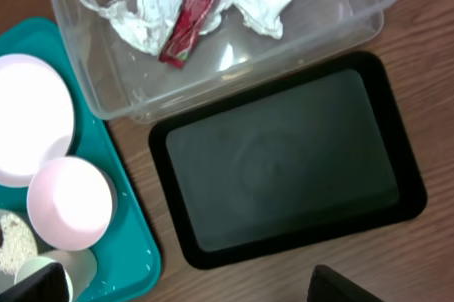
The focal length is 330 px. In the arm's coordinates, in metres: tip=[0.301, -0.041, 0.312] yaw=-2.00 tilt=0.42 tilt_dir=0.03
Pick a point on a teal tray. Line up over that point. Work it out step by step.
Teal tray: pixel (125, 250)
Spot straight below the gripper: (237, 177)
Gap right in the picture ≈ -0.151 m
Gap up in the picture ≈ -0.103 m
Picture right, in the arm's axes = (cos(yaw), sin(yaw)) = (cos(-2.00), sin(-2.00)) = (-0.416, -0.909)
Picture up, in the arm's axes = (-sin(yaw), cos(yaw)) = (0.909, -0.416)
Move = gap right · picture right + gap up · picture up = -0.151 · (-0.416, -0.909) + (-0.103) · (0.909, -0.416) = (-0.031, 0.180) m
New position = tip + move = (0.301, -0.041) + (-0.031, 0.180) = (0.270, 0.139) m
Length of the move = √((-0.031)² + 0.180²) = 0.183 m
Lined up already (within 0.02 m)? 0.183 ≥ 0.02, so no
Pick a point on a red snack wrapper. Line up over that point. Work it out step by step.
Red snack wrapper: pixel (185, 39)
Spot straight below the gripper: (237, 177)
Gap right in the picture ≈ -0.064 m
Gap up in the picture ≈ 0.168 m
Picture right, in the arm's axes = (cos(yaw), sin(yaw)) = (cos(-2.00), sin(-2.00)) = (-0.416, -0.909)
Picture up, in the arm's axes = (-sin(yaw), cos(yaw)) = (0.909, -0.416)
Move = gap right · picture right + gap up · picture up = -0.064 · (-0.416, -0.909) + 0.168 · (0.909, -0.416) = (0.179, -0.012) m
New position = tip + move = (0.301, -0.041) + (0.179, -0.012) = (0.480, -0.053) m
Length of the move = √(0.179² + (-0.012)²) = 0.179 m
Lined up already (within 0.02 m)? 0.179 ≥ 0.02, so no
